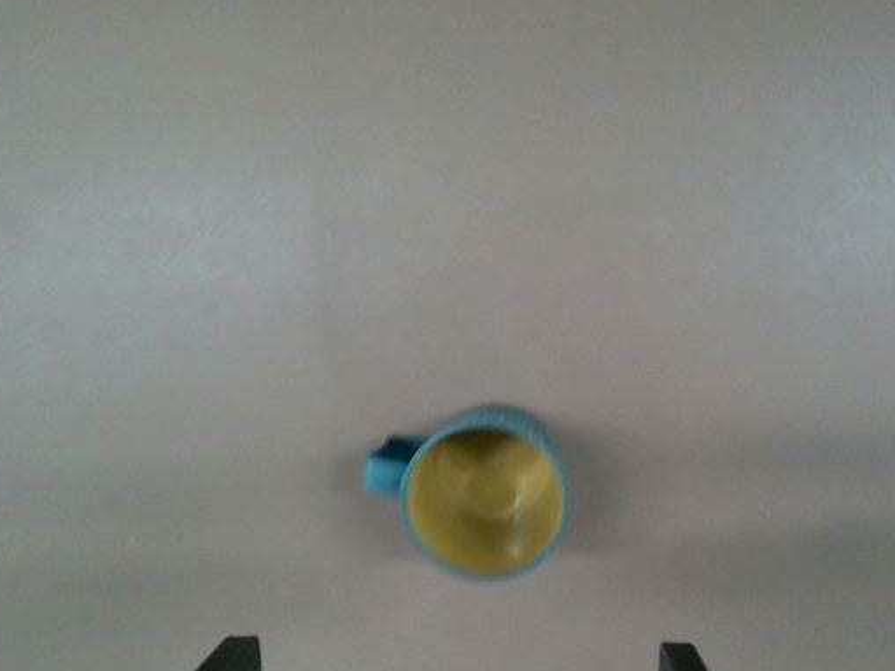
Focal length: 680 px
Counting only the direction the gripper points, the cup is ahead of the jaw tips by 10.3 inches.
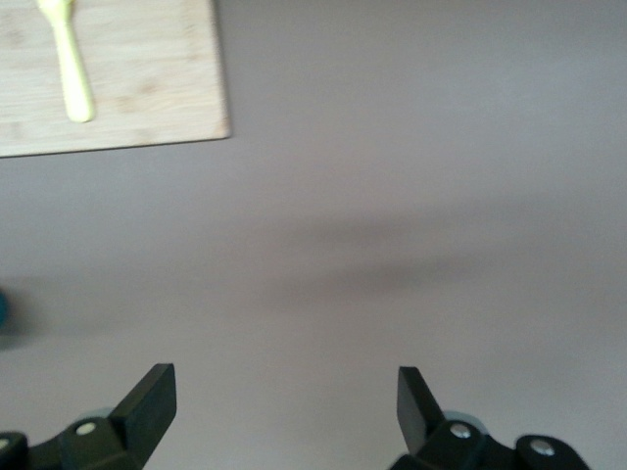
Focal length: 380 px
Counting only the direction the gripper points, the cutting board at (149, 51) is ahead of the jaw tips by 11.8 inches.
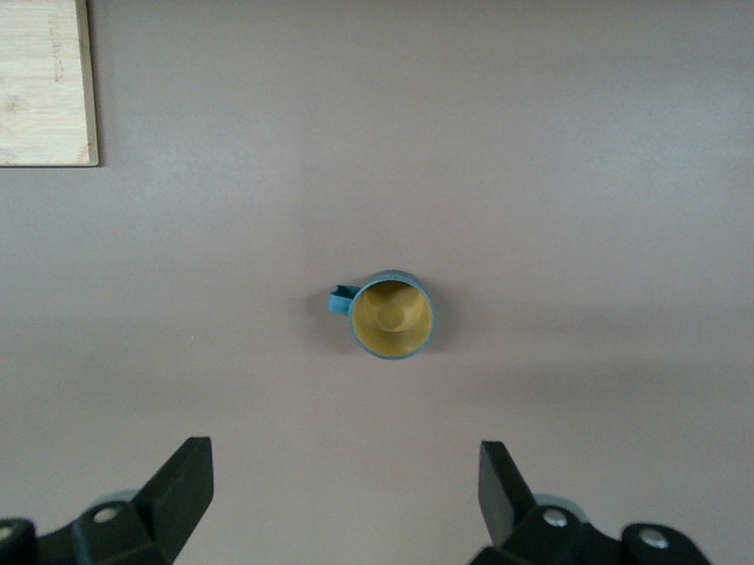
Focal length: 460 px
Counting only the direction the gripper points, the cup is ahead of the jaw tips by 14.4 inches.
